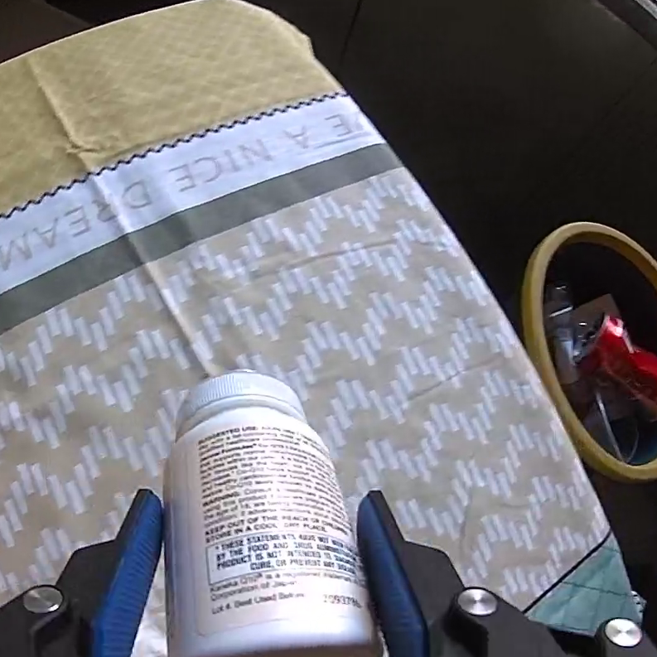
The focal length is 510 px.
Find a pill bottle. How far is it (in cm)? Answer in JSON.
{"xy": [270, 615], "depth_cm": 8.1}
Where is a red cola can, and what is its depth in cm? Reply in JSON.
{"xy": [638, 371], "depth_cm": 35.8}
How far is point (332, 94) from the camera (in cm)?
31.5
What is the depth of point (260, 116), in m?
0.30
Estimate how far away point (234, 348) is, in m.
0.26
